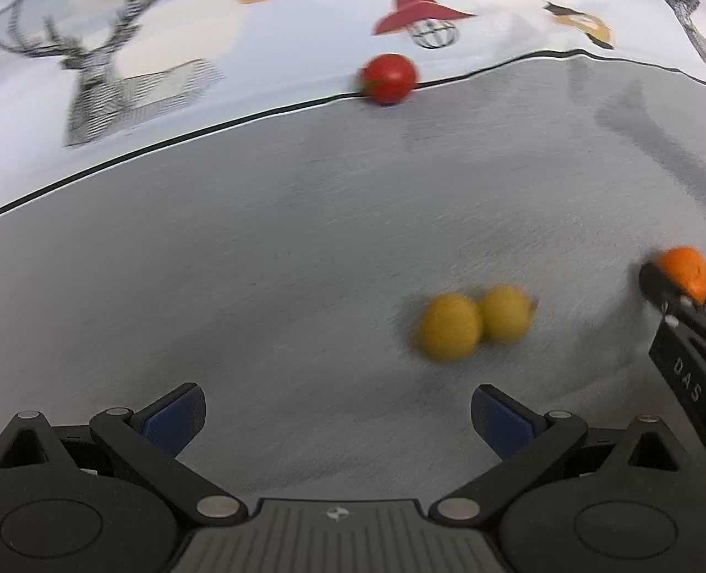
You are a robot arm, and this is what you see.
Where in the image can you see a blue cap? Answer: blue cap not visible
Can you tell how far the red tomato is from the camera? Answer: 207 millimeters
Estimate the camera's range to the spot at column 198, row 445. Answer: 158 millimeters
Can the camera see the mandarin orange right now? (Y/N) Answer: Y
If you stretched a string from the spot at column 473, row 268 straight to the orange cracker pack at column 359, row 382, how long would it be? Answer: not in view
